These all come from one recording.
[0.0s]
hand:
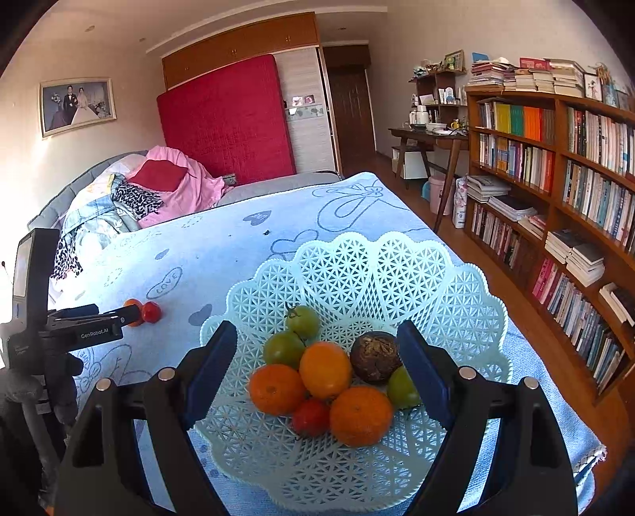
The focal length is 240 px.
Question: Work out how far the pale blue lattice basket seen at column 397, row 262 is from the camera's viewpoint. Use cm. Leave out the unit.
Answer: 20.8

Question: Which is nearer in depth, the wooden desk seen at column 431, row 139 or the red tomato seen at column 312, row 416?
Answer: red tomato

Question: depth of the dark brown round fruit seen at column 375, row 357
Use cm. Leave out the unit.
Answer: 15.1

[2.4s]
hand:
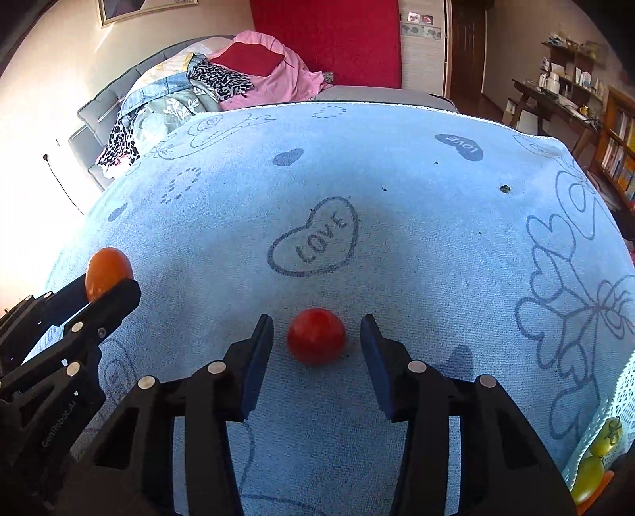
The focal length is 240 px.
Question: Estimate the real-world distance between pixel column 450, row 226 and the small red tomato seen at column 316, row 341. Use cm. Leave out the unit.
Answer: 13.3

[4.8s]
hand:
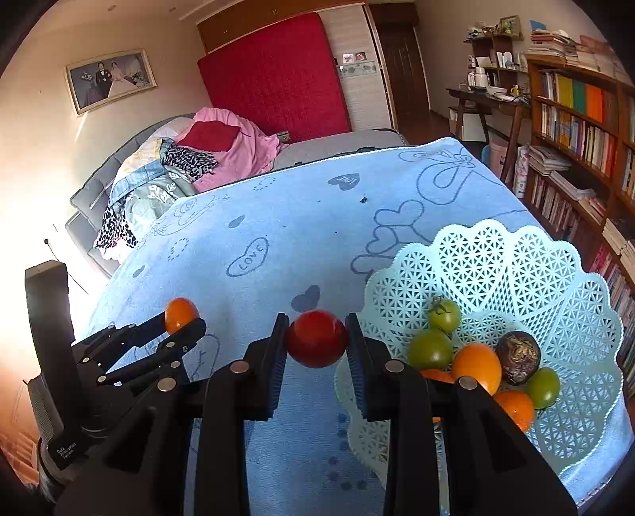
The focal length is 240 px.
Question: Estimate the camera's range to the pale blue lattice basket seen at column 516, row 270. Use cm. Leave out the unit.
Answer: 15.9

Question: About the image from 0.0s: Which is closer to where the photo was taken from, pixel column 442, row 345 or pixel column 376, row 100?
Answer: pixel column 442, row 345

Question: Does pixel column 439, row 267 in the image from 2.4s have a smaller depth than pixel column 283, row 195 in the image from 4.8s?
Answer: Yes.

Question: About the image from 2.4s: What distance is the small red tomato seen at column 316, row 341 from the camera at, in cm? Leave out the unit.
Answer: 11.0

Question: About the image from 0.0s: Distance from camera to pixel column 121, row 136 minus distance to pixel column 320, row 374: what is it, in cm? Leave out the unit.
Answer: 169.1

